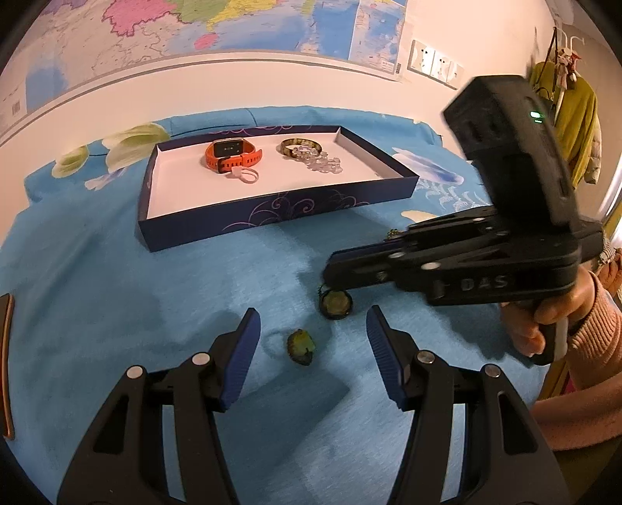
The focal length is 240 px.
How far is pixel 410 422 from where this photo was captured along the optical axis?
0.336 ft

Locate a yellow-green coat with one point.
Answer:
(575, 120)

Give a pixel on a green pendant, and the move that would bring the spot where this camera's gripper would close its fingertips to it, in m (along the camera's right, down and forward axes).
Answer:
(300,345), offset (-0.007, 0.018, -0.005)

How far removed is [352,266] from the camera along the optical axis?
13.8cm

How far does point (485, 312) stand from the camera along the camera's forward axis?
165 mm

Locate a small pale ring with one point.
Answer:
[244,176]

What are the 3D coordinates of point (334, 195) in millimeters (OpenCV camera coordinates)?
(21, -51, 219)

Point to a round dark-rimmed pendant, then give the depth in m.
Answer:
(335, 303), 0.151 m

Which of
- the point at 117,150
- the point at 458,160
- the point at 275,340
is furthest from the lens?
the point at 458,160

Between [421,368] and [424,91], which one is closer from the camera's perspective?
[421,368]

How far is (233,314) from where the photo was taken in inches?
5.53

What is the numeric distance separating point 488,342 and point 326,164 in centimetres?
27.1

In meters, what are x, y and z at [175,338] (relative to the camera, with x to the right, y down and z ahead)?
(-0.082, 0.053, 0.120)

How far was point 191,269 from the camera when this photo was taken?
159 mm

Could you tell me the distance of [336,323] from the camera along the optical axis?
147 millimetres

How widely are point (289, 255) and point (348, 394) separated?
0.109 m

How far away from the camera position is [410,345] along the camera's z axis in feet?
0.275

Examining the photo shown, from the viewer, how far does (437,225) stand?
149mm

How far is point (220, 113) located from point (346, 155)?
0.224 meters

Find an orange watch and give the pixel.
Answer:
(233, 154)

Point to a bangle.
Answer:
(300,147)

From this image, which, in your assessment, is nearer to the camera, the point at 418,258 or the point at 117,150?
the point at 418,258

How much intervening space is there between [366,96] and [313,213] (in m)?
0.397
